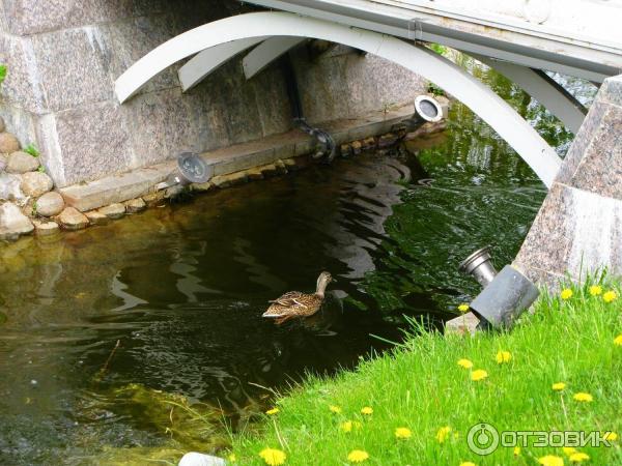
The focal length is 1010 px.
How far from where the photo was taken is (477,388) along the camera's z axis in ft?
14.1

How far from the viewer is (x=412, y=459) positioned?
3.77m

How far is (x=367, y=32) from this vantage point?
8.23 metres

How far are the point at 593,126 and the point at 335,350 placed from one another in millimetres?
3087

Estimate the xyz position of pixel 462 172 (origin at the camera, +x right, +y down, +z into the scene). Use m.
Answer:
(1.76, -0.70, 11.73)

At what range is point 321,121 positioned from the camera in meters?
12.8

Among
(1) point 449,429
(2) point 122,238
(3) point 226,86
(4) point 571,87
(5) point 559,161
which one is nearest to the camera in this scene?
(1) point 449,429

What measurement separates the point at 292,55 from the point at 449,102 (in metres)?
3.18

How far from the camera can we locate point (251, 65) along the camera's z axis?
461 inches

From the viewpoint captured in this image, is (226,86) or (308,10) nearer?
(308,10)

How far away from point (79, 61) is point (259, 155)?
2343 mm

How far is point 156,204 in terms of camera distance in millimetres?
10609

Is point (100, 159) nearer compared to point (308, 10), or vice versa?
point (308, 10)

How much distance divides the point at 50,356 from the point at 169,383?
1005 mm

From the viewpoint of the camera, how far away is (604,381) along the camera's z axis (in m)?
4.04

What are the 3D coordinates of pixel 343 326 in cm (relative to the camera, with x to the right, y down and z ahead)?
(26, 75, 808)

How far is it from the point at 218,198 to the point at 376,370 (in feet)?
19.1

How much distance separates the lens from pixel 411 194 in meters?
11.1

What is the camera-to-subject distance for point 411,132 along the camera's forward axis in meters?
13.4

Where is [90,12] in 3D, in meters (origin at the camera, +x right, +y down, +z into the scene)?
(-2.27, -2.27, 10.44)

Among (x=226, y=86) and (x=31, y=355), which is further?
(x=226, y=86)

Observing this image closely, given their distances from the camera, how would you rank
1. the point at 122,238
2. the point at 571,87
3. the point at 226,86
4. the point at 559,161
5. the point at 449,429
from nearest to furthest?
the point at 449,429 < the point at 559,161 < the point at 122,238 < the point at 226,86 < the point at 571,87

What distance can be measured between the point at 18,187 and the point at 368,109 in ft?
16.8
